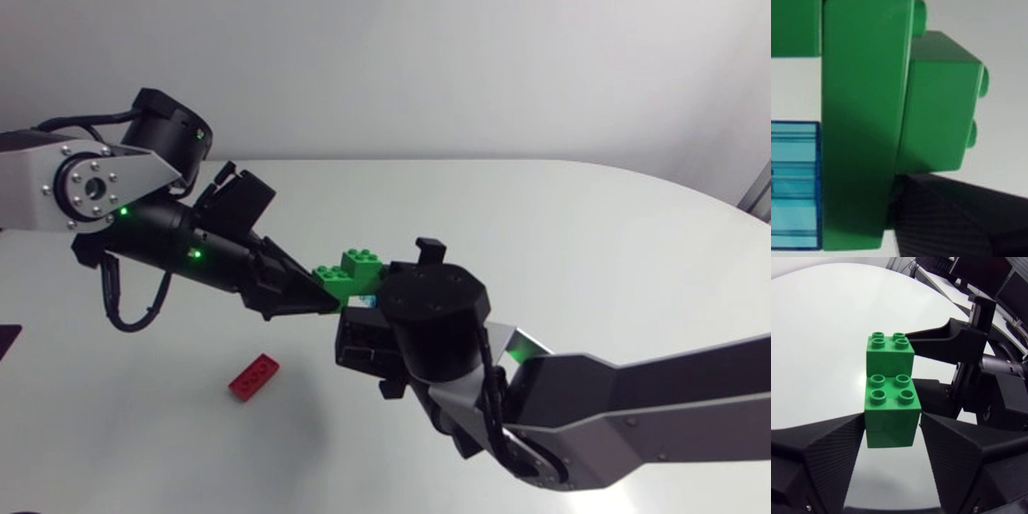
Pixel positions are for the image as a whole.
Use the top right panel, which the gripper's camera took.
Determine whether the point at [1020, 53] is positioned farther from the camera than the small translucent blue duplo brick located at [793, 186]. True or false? True.
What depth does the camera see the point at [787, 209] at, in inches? ~4 in.
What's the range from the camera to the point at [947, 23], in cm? ~67 cm.
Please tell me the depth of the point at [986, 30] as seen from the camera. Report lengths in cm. ~65 cm.
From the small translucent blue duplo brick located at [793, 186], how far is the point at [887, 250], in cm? ~61 cm.
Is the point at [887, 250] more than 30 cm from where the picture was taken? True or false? True.
